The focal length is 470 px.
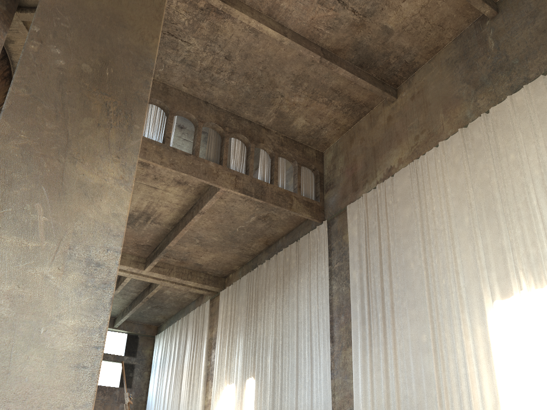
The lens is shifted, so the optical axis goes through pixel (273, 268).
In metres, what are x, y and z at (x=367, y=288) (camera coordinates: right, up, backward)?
(2.45, -0.51, -12.18)

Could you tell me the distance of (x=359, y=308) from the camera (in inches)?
483

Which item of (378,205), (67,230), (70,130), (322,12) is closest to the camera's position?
(67,230)

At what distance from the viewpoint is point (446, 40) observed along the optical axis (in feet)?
39.2

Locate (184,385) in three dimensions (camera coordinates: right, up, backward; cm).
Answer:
(-415, -542, -2180)

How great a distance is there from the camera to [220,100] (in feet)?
46.2

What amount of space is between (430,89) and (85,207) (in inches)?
430

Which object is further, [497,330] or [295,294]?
[295,294]

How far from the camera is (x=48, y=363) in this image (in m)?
3.27

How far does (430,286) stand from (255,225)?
7.59m

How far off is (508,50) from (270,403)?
37.4 ft

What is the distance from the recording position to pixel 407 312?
10.8 m

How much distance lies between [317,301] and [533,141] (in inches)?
279

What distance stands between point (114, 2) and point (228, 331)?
1515 centimetres

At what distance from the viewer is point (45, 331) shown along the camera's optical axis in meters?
3.33

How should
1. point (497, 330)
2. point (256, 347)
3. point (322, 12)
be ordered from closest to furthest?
point (497, 330) → point (322, 12) → point (256, 347)

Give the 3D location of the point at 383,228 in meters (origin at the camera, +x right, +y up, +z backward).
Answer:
(2.87, 1.03, -12.20)

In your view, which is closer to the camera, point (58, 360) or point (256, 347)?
point (58, 360)

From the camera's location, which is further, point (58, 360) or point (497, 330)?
point (497, 330)

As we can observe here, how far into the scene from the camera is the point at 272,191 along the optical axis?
14303mm

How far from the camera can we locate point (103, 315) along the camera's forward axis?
3581 millimetres

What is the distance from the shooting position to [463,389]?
9058 mm

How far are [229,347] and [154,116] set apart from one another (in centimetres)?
914
